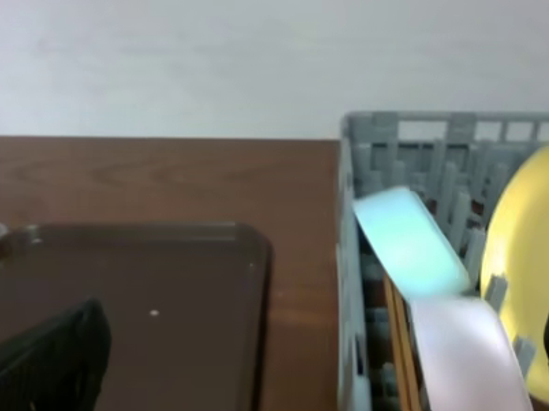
Along the gripper's pointing direction, the brown tray at [175, 276] lies ahead of the fingertips by 28.8 centimetres.
Relative to the jaws, the side-to-side position of the brown tray at [175, 276] is 14.5 centimetres left.
